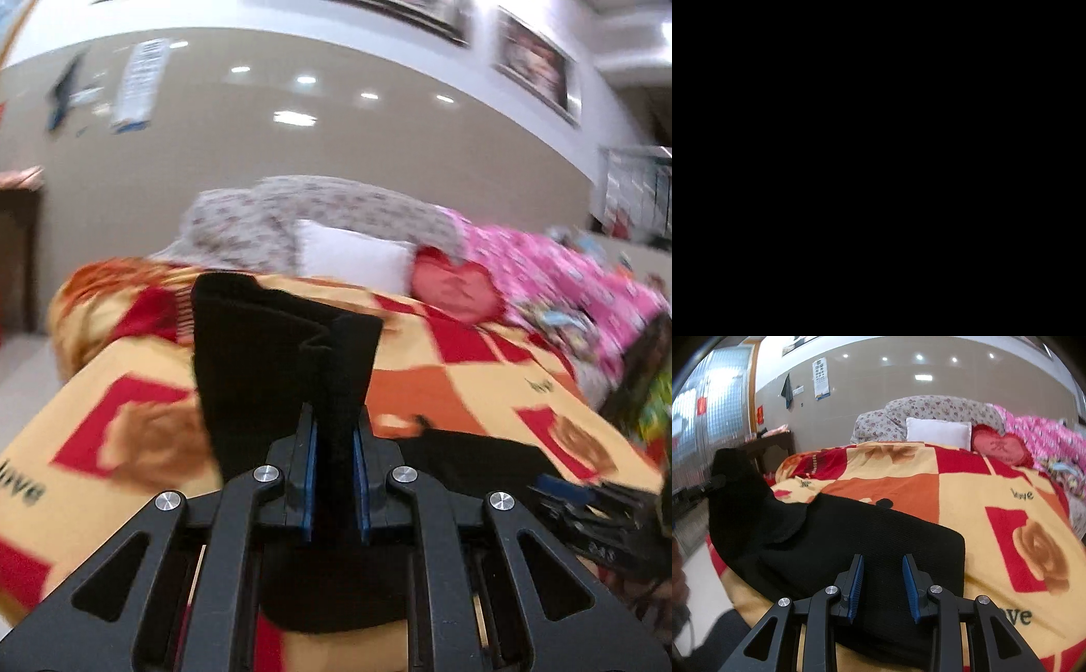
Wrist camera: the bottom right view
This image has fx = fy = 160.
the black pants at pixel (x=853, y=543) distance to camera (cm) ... 13.4
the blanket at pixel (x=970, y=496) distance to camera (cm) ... 23.5
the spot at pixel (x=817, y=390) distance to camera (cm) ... 113.6
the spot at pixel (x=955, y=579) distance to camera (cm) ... 10.6
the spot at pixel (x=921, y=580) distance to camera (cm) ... 8.4
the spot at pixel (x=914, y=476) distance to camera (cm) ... 31.2
